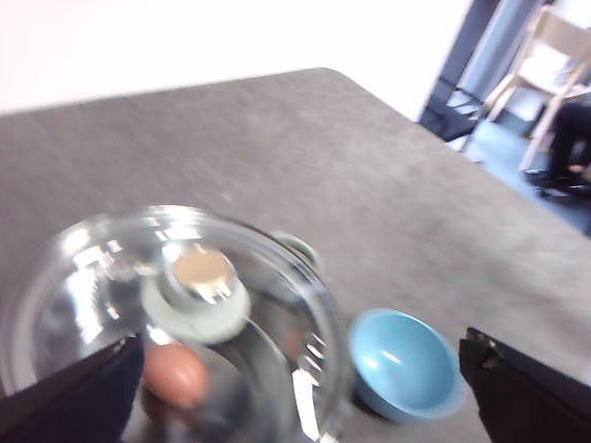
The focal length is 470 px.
Which way, and how far, should the hand shift sideways to be centered on the bowl @ x=408, y=379 (inches)? Digits only. Use signs: + is right.
+4.4
Moving forward 16 in along where it's aimed, does the hand stay short of the lid @ x=161, y=275?
nope
in gripper-cam coordinates, is the brown egg @ x=175, y=373 an up move or a down move?
down
remaining fingertip advance to the brown egg @ x=175, y=373 (inches)? Digits only.
7.9
